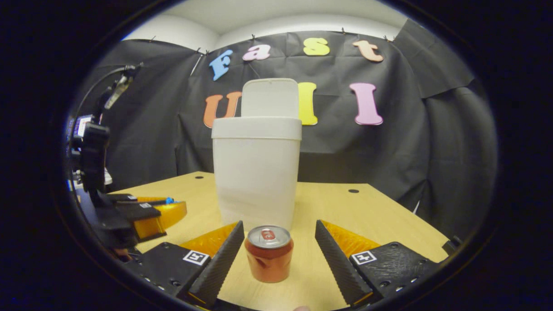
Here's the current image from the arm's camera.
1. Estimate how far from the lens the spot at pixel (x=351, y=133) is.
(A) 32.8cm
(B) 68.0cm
(B)
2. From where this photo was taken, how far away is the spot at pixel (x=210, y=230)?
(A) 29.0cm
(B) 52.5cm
(A)
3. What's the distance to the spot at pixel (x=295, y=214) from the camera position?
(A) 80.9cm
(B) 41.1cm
(B)
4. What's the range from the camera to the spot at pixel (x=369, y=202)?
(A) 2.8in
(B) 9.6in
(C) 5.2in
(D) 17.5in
(D)
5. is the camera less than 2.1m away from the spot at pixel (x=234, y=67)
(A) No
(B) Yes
(B)
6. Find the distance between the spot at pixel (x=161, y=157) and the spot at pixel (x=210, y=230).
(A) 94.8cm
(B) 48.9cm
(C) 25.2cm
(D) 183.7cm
(A)
